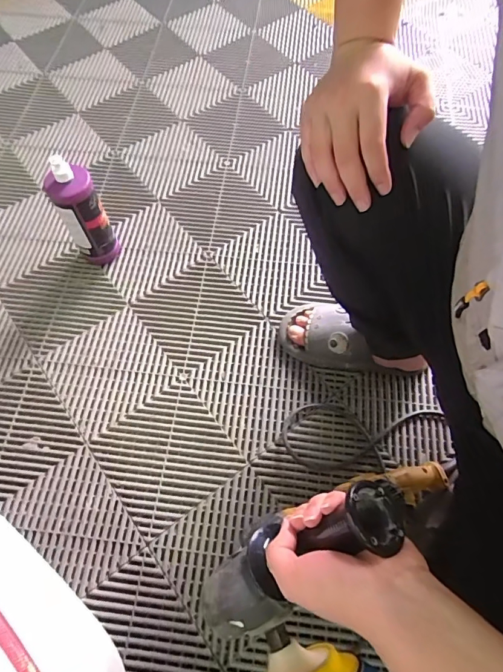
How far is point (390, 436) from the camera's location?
0.744 m

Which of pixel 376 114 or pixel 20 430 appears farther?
pixel 20 430

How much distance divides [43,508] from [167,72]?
3.878ft

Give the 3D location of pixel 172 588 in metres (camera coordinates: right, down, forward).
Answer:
(-0.123, 0.392, 0.654)

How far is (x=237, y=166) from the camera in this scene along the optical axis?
105.6 cm

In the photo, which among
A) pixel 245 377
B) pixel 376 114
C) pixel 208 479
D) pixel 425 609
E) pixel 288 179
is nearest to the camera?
pixel 425 609

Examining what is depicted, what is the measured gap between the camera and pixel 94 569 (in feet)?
2.188

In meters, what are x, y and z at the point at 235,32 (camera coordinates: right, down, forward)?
(-0.049, -0.930, 1.291)

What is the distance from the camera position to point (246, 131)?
3.662ft

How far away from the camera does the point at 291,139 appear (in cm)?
108.1

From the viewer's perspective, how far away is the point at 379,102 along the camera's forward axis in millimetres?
361

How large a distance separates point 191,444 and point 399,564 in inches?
19.95

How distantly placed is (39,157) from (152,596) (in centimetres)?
104.7

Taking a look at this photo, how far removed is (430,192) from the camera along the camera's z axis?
0.426 meters

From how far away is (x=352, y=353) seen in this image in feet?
2.481

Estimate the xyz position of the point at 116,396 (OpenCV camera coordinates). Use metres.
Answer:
(-0.254, 0.114, 0.794)

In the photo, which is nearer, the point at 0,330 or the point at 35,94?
the point at 0,330

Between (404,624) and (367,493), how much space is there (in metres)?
0.090

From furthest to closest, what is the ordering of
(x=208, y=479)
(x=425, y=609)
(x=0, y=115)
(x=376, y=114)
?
(x=0, y=115) → (x=208, y=479) → (x=376, y=114) → (x=425, y=609)

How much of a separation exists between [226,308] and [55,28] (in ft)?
3.941

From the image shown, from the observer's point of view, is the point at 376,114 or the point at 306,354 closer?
the point at 376,114

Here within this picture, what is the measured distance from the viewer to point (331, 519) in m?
0.337

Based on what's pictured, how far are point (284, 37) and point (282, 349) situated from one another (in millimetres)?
1018
